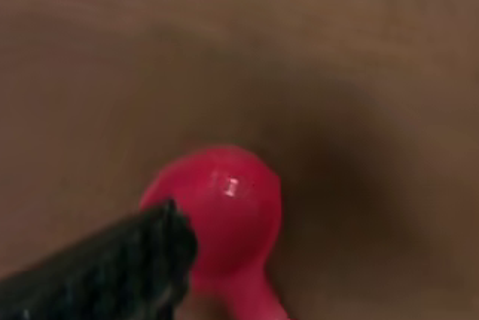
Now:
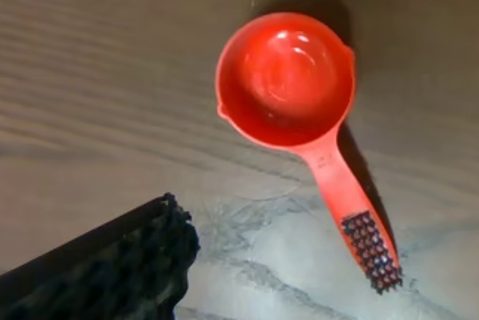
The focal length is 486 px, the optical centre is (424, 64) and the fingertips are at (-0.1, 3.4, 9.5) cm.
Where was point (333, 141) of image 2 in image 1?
[257, 275]
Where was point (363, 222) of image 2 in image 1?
out of view
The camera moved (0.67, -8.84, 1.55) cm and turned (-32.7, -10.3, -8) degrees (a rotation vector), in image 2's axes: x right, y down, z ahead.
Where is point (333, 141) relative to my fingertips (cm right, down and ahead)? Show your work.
Match in image 1: (257, 275)
Lens distortion: small
Without the rotation = (257, 275) rotated by (32.7, 10.3, 8) degrees = (353, -34)
Parallax in y = -34 − 141 = -175 px
Pixels from centre = -34 − 64 = -98 px
Depth = (focal length × move down − pixels from centre × move ahead) ÷ parallax = (486 × (-8.84) − (-98) × 1.55) ÷ (-175) = (-4296.24 − (-151.9)) ÷ (-175) = -4144.34 ÷ (-175) = 23.7 cm
Right of the camera = (x − centre x) × depth ÷ focal length = (333 − 424) × 23.7 ÷ 486 = -4.4 cm
Down from the camera = (y − centre y) × depth ÷ focal length = (141 − 64) × 23.7 ÷ 486 = 3.8 cm
From the fingertips = (right, down, depth) − fingertips = (-4.4, 3.8, 23.7) − (-0.1, 3.4, 9.5) = (-4.3, 0.4, 14.2) cm
Between the fingers? no
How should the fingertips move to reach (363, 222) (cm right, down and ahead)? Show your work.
Match in image 1: out of view, so can't triangulate
Depth by eye ≈ 24.5 cm
Right of the camera = (x − centre x) × depth ÷ focal length = (363 − 424) × 24.5 ÷ 486 = -3.1 cm
Down from the camera = (y − centre y) × depth ÷ focal length = (222 − 64) × 24.5 ÷ 486 = 8.0 cm
From the fingertips = (right, down, depth) − fingertips = (-3.1, 8.0, 24.5) − (-0.1, 3.4, 9.5) = (-3.0, 4.6, 15.0) cm
Between the fingers? no
